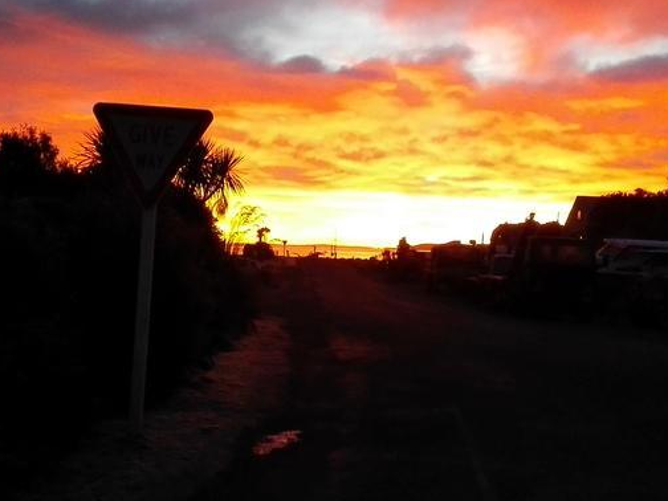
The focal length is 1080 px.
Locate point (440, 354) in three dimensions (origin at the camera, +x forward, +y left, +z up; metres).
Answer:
(18.98, -1.88, -1.84)

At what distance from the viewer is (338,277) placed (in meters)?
72.4

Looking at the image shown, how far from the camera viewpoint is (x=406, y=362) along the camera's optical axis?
695 inches

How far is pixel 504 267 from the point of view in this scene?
4095 cm

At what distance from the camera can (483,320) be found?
29.3 metres

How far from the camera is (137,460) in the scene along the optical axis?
29.9 feet

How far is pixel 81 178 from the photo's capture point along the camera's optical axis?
22.9 meters

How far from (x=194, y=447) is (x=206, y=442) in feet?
1.07

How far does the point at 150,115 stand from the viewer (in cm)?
953

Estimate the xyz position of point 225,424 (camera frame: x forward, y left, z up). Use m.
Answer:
(11.39, 1.13, -1.82)

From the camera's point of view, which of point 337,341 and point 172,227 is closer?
point 172,227

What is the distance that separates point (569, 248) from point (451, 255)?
70.2 feet

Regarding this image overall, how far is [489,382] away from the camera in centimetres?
1484

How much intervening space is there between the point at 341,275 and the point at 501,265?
39.1 meters

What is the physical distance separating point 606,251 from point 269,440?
2757 cm

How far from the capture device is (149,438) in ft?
32.9

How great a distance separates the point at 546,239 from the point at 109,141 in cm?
2336

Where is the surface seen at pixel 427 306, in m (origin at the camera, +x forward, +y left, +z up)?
(36.38, -3.16, -1.91)

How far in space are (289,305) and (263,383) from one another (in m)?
21.3
